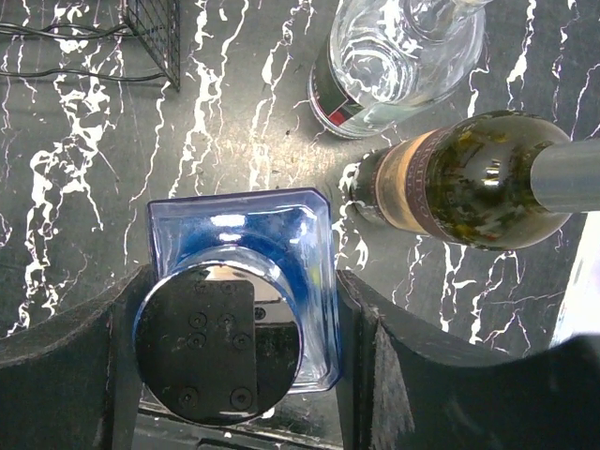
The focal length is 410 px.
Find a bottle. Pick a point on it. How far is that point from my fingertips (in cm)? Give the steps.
Where the fingertips would meet: at (246, 277), depth ~ 14.9 cm
Bottle: at (484, 183), depth ~ 19.0 cm
Ahead = object depth - fingertip depth = 19.0 - 14.9 = 4.1 cm
Right of the fingertips ~ 10.9 cm
Down from the fingertips ~ -3.9 cm
Distance = sqrt(ahead**2 + right**2 + down**2) = sqrt(4.1**2 + 10.9**2 + (-3.9)**2) = 12.3 cm
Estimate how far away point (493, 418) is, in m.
0.052
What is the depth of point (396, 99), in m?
0.251
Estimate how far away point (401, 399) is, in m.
0.075
